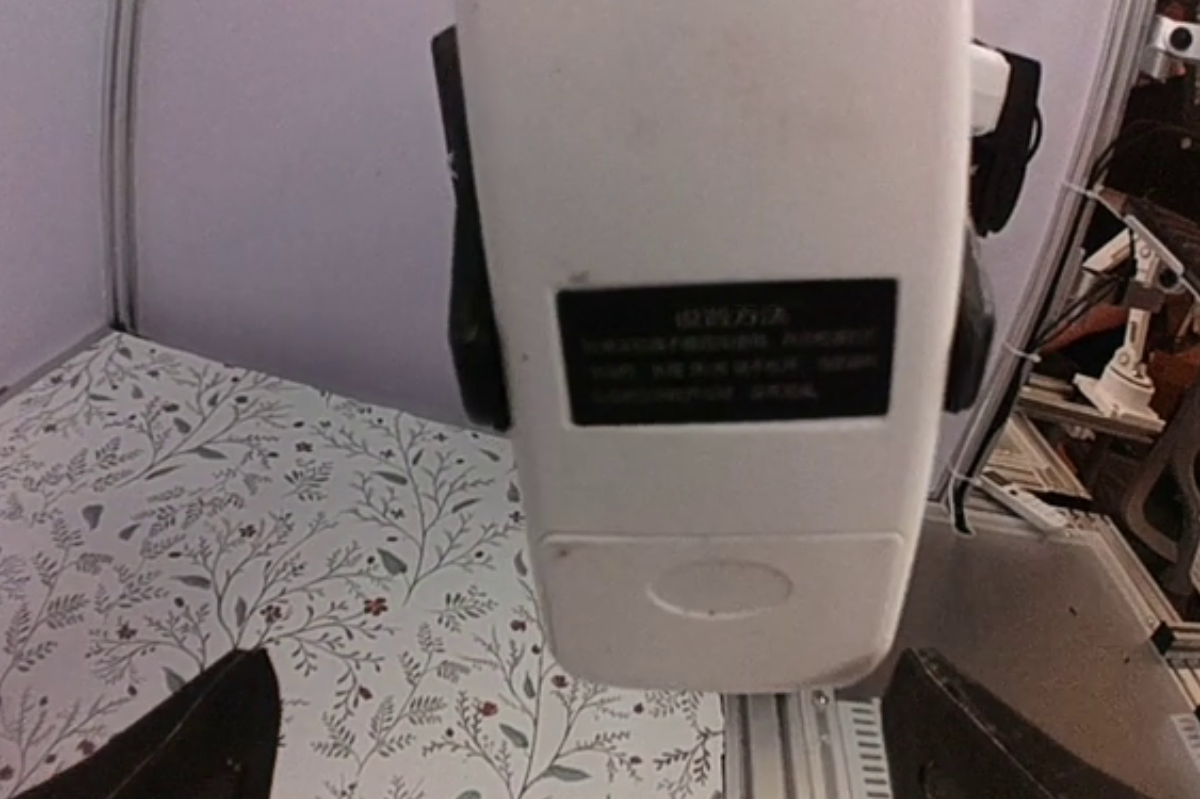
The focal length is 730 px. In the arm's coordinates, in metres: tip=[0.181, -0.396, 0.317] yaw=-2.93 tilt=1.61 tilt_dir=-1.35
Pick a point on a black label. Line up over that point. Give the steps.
Black label: pixel (791, 350)
Spot straight below the gripper: (581, 706)
Gap right in the picture ≈ 0.012 m
Gap up in the picture ≈ 0.005 m
Picture right, in the arm's axes = (cos(yaw), sin(yaw)) = (cos(-2.93), sin(-2.93)) = (-0.978, -0.210)
Picture up, in the arm's axes = (-sin(yaw), cos(yaw)) = (0.210, -0.978)
Move = gap right · picture right + gap up · picture up = 0.012 · (-0.978, -0.210) + 0.005 · (0.210, -0.978) = (-0.011, -0.007) m
New position = tip + move = (0.181, -0.396) + (-0.011, -0.007) = (0.170, -0.403) m
Length of the move = √((-0.011)² + (-0.007)²) = 0.013 m
Lined up to begin with (within 0.02 m)? 0.013 < 0.02, so yes
